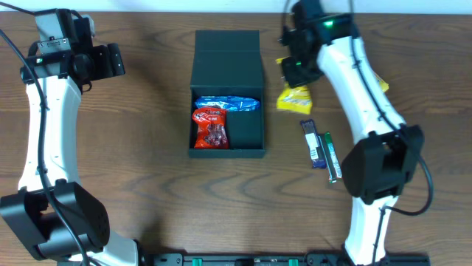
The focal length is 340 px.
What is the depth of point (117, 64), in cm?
71.4
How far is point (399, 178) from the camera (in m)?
0.523
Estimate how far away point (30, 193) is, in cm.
41.8
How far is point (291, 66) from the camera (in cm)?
74.7
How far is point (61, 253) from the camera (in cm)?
45.6
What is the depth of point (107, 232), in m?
0.492
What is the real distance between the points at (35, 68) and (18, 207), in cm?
21.8
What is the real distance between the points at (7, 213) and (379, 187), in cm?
51.1
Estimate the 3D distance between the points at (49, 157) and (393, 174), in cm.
49.4
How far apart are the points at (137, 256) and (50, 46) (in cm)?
42.3
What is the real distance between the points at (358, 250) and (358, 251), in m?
0.003
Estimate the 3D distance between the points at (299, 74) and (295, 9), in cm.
14.2
